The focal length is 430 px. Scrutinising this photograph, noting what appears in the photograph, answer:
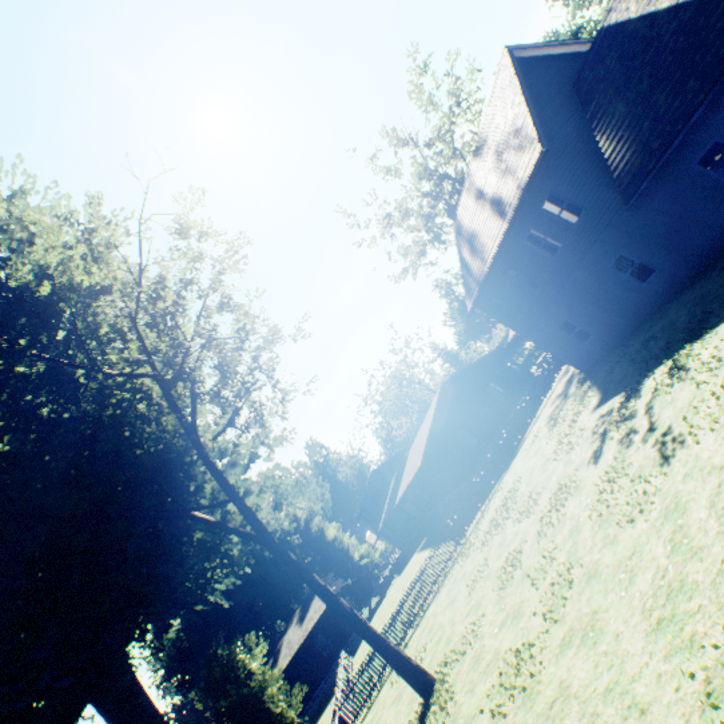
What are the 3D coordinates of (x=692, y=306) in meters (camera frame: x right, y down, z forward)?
(10.64, -1.83, 13.37)

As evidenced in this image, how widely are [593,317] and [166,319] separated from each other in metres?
18.1

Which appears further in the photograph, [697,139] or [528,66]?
[528,66]

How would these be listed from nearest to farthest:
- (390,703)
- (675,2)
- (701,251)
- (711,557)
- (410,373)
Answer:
(711,557), (675,2), (701,251), (390,703), (410,373)

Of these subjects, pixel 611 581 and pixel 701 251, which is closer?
pixel 611 581

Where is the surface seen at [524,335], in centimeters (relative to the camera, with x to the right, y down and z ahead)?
(912, -155, 2365)

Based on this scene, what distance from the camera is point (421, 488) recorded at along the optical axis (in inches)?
1672

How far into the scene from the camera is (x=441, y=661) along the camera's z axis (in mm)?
15307

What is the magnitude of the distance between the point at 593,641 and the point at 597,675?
703 millimetres

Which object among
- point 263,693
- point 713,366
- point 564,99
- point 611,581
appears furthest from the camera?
point 263,693

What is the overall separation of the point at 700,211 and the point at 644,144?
9.37 feet

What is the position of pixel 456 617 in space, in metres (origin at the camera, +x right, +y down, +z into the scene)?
(3.64, 9.72, 16.95)

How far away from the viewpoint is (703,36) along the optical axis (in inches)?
429

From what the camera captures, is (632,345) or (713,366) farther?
(632,345)

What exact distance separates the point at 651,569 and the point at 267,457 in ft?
59.4

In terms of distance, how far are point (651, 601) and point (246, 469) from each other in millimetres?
17937

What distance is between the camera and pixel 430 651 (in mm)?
17415

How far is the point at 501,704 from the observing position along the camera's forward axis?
31.3 ft

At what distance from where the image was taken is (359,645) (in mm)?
40956

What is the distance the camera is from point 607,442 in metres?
13.2

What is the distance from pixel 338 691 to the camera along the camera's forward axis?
25.7m

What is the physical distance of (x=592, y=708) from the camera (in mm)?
6836

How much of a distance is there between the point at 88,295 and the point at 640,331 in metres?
25.0
